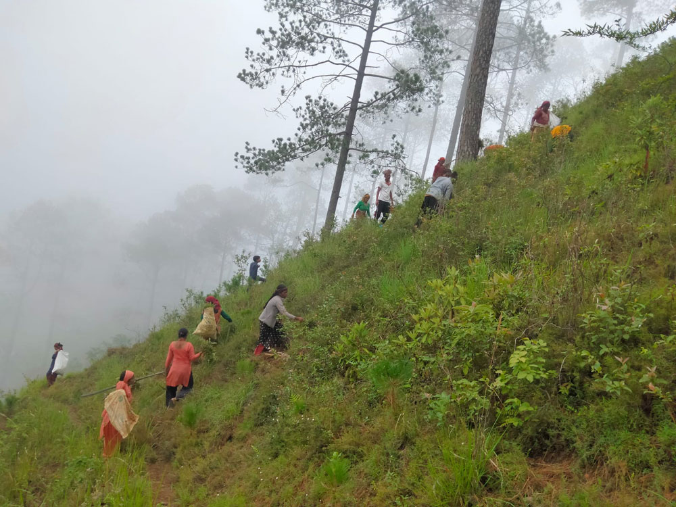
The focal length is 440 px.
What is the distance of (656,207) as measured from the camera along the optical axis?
4.86 meters

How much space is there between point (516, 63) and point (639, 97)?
20.2 meters

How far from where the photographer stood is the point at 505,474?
2.83 meters

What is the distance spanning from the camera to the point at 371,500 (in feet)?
10.4

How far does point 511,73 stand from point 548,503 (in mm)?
39138

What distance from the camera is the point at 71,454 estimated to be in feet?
18.1

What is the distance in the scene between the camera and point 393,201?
438 inches

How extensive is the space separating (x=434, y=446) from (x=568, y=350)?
1.21 m

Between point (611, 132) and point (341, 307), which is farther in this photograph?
point (611, 132)

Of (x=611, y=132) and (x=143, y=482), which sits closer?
(x=143, y=482)

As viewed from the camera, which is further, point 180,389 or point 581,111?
point 581,111

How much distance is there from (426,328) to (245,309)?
620cm

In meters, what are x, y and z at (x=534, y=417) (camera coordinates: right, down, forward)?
(1.35, 1.13, 3.05)

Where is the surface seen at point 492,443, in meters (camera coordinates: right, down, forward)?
(1.05, 1.29, 3.01)

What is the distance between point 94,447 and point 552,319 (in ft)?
18.3

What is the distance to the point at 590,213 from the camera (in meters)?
5.44

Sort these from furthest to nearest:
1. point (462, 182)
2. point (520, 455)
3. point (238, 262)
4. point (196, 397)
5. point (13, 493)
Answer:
point (238, 262) > point (462, 182) > point (196, 397) > point (13, 493) > point (520, 455)

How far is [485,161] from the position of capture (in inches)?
372

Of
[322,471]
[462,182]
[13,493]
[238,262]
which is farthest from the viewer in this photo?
[238,262]

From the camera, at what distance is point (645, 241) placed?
4.25 meters

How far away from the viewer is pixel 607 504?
2.39 metres

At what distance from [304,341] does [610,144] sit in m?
5.79

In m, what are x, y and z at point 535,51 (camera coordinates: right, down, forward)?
(9.91, -10.14, 22.27)
